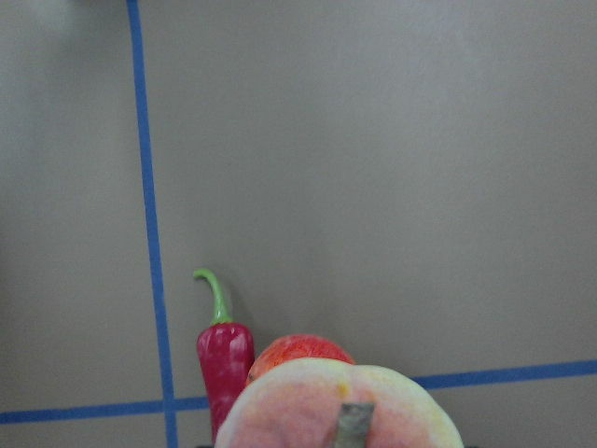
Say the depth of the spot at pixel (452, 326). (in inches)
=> 12.7 inches
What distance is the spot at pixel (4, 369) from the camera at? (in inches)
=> 15.0 inches
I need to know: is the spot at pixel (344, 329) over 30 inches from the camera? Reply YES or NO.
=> NO
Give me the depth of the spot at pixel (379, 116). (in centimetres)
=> 34.4 centimetres
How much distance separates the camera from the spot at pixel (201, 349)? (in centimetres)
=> 31.9 centimetres
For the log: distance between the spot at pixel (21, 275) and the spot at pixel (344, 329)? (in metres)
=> 0.291 metres
